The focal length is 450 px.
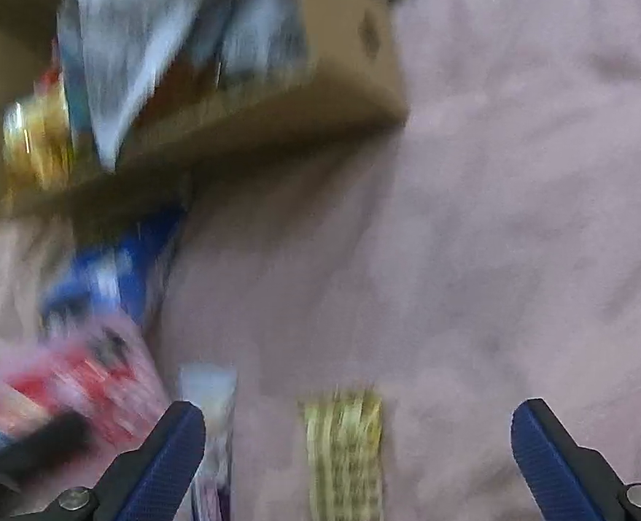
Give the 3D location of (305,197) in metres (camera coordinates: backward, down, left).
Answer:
(-0.212, -0.030, 0.007)

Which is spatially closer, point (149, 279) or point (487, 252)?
point (487, 252)

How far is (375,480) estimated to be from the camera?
0.151 metres

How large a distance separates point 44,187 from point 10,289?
22.0 cm

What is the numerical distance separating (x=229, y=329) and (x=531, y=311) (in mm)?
137

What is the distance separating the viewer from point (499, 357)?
14.9 centimetres

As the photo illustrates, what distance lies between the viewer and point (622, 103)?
14.9 cm

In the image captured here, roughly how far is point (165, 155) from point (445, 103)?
12.4cm

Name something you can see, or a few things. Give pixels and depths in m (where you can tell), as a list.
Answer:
- red-and-white snack packet (41,398): 0.132 m
- cardboard box (347,20): 0.147 m
- small blue-and-white packet (211,457)
- yellow checked bar (351,492): 0.152 m

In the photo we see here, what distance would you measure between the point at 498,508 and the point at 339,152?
166mm

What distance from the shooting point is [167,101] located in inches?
7.28

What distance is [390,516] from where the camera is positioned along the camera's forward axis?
0.145 m

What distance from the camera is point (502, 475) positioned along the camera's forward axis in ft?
0.435

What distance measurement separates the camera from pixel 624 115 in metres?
0.147

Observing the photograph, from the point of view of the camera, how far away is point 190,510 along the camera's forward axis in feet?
0.635

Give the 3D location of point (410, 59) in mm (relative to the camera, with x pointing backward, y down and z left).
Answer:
(-206, -101, -43)

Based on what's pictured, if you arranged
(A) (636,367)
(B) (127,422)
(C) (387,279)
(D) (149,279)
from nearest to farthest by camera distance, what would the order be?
(A) (636,367) < (B) (127,422) < (C) (387,279) < (D) (149,279)

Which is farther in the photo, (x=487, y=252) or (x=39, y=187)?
(x=39, y=187)
